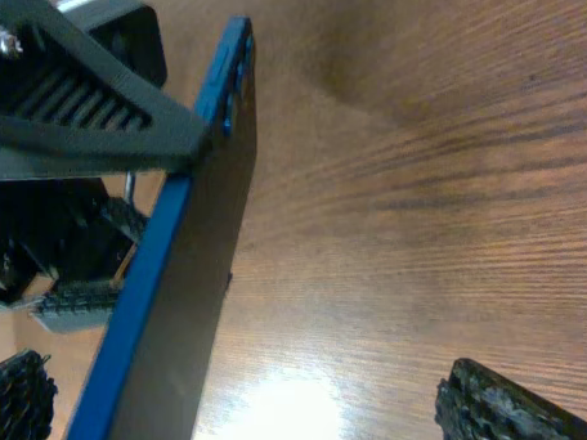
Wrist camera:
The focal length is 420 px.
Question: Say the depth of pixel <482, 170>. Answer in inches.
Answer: Its depth is about 7.0 in.

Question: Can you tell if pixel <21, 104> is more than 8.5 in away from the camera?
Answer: no

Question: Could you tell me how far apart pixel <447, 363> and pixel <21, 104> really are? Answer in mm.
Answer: I get 189 mm.

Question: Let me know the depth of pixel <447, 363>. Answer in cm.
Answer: Its depth is about 18.9 cm.

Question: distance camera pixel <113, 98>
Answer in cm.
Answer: 11.4 cm.

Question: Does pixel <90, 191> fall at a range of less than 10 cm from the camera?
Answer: no

